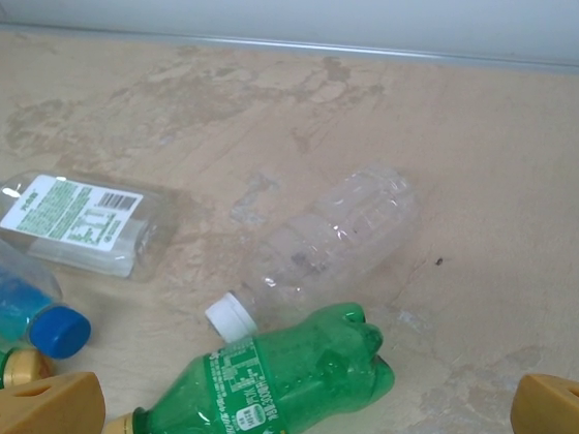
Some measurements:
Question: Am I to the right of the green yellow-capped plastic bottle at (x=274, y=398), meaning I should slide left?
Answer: yes

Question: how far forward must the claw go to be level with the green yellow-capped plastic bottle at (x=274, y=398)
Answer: 8.2 cm

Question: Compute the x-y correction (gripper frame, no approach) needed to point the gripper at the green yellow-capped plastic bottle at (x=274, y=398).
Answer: left by 1.7 cm / down by 9.1 cm

